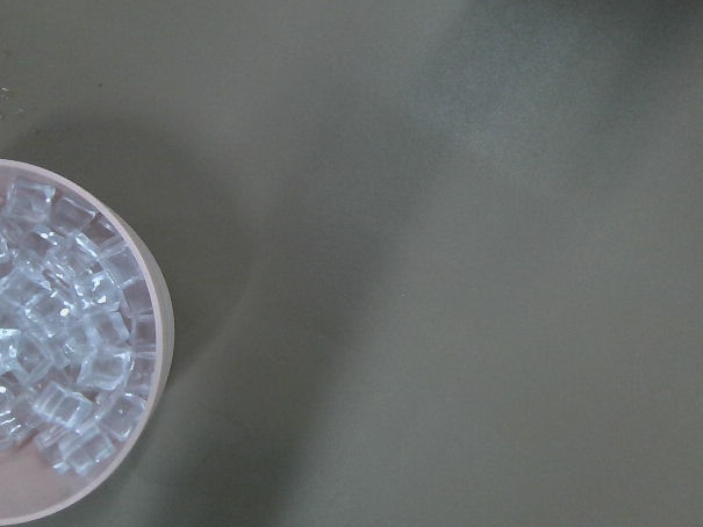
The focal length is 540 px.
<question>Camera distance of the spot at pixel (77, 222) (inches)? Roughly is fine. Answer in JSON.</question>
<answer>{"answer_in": 13}</answer>
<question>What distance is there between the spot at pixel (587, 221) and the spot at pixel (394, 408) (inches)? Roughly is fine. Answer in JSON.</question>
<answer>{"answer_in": 7}</answer>
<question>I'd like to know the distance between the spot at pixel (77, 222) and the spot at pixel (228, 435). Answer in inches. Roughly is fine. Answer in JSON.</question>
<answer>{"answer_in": 7}</answer>
